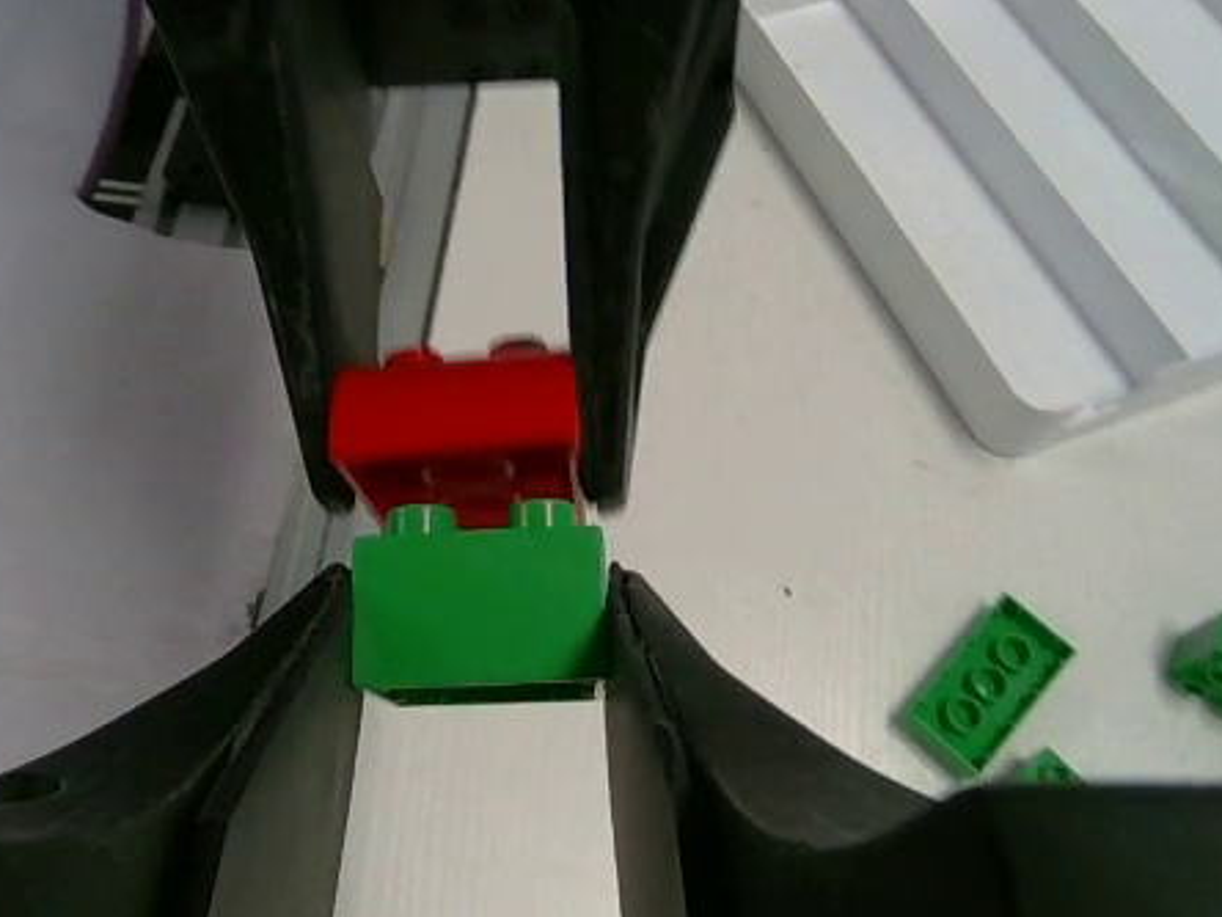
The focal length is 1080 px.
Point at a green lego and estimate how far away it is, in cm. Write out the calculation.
Location: (466, 612)
Opposite edges: (356, 601), (604, 601)
Size in the image = 604 - 356 = 248 px
Real size ≈ 3.1 cm
Distance = focal length * real size / size in the image = 1080 * 3.1 / 248 = 13.5 cm
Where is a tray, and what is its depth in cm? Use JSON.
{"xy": [1096, 122], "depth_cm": 52.0}
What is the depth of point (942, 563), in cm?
41.2
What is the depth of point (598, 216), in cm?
13.6
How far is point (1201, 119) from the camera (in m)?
0.524
